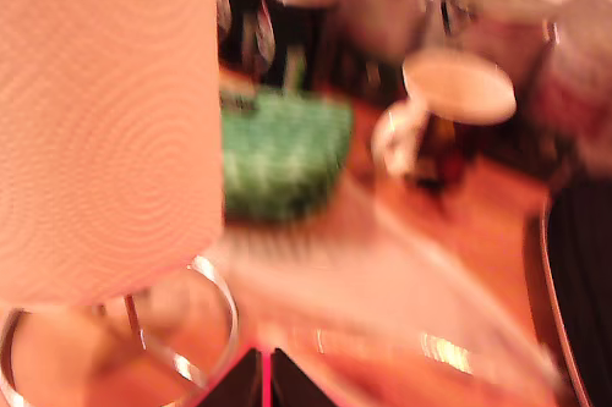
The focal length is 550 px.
If the image were flipped left-to-right, on which side of the paper towel roll would the green pouch be, left or right?
Answer:
Left.
Was the camera aimed too far right to have the paper towel roll centred?
Answer:
Yes.
As a diptych made by cutting this image in two, which panel omits the mug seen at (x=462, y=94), left or right?
Answer:
Left.
If the mug were knocked directly away from the green pouch, would it slide toward the left or right edge of the picture?
Answer:
Right.
